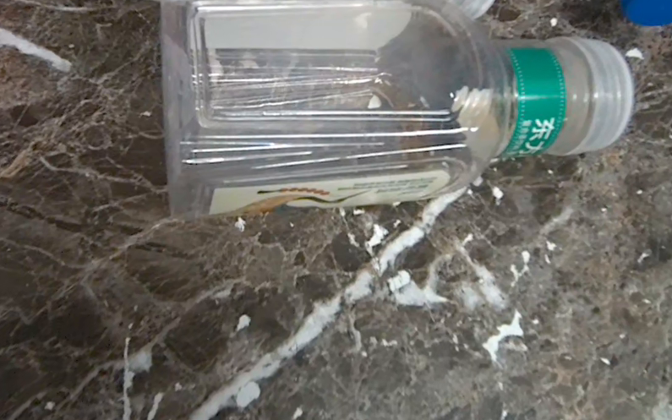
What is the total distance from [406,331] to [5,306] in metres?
0.133

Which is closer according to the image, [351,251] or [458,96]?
[458,96]

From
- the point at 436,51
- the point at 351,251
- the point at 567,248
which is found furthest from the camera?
the point at 567,248

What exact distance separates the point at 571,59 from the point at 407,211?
7.7 cm

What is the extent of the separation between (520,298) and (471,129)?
0.076m

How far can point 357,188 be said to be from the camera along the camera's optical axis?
17.8 centimetres

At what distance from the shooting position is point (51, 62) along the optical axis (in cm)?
20.2

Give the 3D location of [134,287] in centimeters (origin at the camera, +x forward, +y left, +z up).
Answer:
(19.1, 6.8, -2.3)

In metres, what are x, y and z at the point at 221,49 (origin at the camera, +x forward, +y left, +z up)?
(0.152, 0.032, 0.042)

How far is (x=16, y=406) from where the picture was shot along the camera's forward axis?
17.5cm

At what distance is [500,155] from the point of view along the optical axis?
0.195 meters

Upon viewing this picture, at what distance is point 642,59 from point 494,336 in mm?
148

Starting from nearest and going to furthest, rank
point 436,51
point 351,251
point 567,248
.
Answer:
point 436,51 < point 351,251 < point 567,248

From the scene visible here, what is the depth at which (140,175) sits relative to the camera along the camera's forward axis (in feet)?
0.655

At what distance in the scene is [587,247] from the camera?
23.6 cm

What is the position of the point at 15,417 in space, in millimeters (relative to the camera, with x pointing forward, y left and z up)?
(174, 96, -57)

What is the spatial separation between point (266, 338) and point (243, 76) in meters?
0.086

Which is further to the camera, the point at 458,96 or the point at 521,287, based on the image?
the point at 521,287

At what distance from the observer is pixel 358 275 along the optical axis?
211mm

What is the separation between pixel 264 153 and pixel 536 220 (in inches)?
5.00

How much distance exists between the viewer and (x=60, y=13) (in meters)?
0.207

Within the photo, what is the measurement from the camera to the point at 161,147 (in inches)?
8.02
